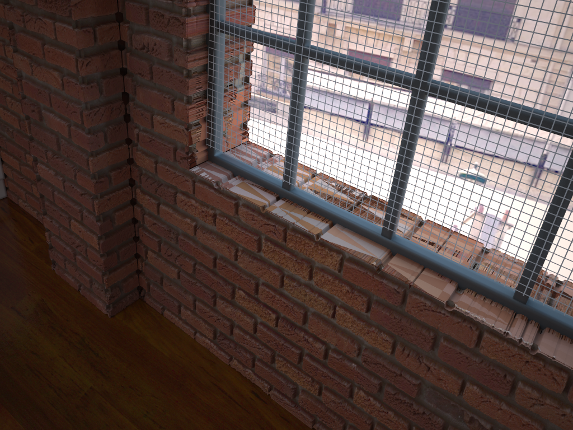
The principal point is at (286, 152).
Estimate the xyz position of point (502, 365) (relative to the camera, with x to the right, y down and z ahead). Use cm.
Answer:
(45, 44, 102)

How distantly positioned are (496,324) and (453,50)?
368 cm

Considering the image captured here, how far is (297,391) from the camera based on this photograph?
1500 millimetres

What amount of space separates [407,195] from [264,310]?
12.6ft

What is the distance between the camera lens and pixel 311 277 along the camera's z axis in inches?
50.8

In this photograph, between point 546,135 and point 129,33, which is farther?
point 546,135

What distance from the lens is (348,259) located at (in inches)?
46.8

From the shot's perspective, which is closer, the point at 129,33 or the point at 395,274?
the point at 395,274

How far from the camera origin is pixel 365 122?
16.3ft

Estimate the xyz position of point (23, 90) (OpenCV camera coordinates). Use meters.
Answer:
(-0.87, -0.21, 1.63)

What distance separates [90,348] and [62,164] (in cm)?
64

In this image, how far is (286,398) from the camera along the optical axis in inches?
60.7

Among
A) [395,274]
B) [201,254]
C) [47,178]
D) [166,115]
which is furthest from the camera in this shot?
[47,178]

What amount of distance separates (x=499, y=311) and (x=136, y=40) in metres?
1.14

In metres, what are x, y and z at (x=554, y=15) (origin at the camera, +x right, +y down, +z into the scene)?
(2.10, -1.07, 3.86)

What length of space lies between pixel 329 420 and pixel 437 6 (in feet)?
3.86

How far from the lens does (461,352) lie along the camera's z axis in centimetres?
106

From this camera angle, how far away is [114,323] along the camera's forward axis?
1787 millimetres

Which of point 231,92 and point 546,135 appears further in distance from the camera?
point 546,135

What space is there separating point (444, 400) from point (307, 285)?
418 mm

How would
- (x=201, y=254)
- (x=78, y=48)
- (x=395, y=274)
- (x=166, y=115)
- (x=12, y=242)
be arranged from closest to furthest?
(x=395, y=274)
(x=78, y=48)
(x=166, y=115)
(x=201, y=254)
(x=12, y=242)

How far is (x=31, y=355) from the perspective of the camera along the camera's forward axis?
5.39 ft

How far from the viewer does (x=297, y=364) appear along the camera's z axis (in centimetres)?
145
